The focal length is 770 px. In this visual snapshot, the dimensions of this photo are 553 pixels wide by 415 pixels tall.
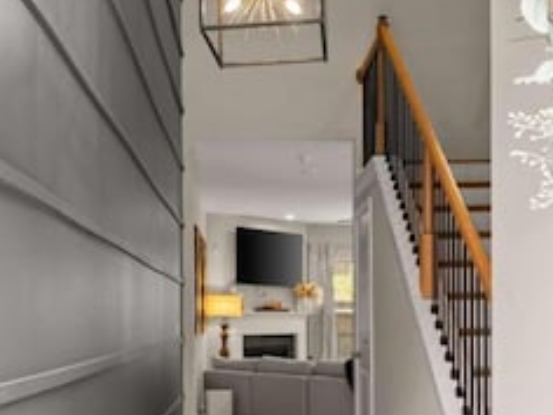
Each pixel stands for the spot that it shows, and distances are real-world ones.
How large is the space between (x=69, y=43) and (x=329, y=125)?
4.73 meters

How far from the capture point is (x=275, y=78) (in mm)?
6916

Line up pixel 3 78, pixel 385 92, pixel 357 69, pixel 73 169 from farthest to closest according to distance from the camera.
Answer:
pixel 357 69
pixel 385 92
pixel 73 169
pixel 3 78

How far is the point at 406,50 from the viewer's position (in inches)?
282

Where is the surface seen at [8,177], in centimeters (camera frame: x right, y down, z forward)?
(-57, -6, 162)

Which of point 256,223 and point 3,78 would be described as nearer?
point 3,78

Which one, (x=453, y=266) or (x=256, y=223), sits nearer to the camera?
(x=453, y=266)

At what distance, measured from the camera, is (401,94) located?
538 cm

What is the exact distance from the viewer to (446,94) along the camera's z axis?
7.14 metres

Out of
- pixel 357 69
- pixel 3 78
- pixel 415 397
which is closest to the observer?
pixel 3 78

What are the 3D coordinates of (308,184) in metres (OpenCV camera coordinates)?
(0.37, -0.25, 9.59)

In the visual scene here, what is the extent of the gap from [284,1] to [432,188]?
1519 mm

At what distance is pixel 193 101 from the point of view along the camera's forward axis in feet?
22.5

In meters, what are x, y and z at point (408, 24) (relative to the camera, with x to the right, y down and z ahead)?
(1.16, -1.57, 7.18)

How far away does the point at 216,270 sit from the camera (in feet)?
40.1

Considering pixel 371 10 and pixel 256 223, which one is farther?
pixel 256 223

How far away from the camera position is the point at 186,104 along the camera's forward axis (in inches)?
269

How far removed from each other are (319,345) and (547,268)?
1222 cm

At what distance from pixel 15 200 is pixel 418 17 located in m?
6.00

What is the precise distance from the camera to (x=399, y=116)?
17.8 feet

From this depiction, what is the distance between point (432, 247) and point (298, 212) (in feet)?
26.3

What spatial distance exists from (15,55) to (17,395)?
2.50 feet

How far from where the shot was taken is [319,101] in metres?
6.93
